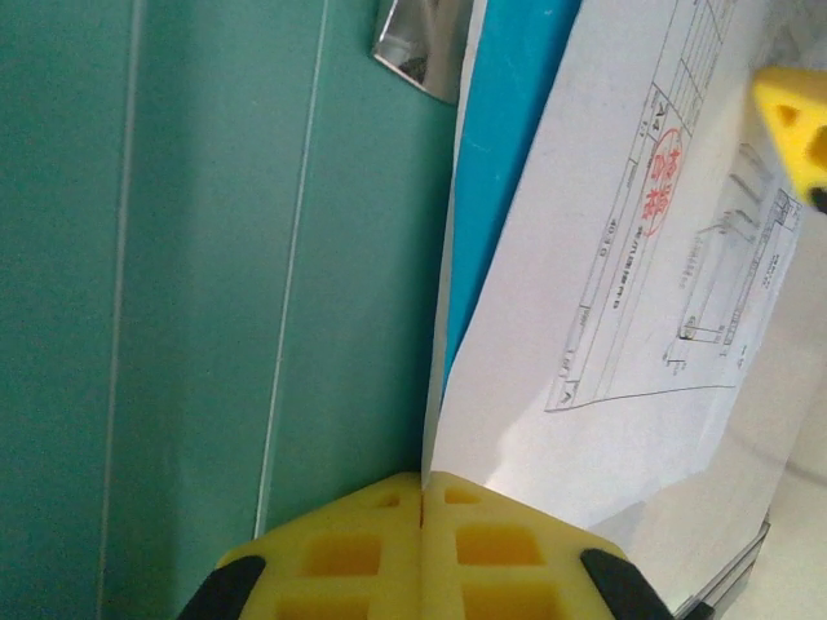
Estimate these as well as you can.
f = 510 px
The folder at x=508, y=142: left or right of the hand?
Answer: right
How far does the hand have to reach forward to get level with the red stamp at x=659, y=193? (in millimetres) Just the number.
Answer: 65
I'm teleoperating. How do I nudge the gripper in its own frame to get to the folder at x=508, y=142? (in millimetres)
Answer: 15 to the right / 60 up / 23 forward
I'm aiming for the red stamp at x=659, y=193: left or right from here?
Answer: right
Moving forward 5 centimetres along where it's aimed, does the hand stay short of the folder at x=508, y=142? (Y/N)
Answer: N
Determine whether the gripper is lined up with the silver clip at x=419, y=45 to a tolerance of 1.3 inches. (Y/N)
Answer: N
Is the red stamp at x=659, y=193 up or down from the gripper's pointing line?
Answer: up
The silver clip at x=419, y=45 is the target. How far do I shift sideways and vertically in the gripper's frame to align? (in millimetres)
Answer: 1 to the left / 75 up
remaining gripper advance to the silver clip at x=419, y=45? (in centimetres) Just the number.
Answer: 1.0
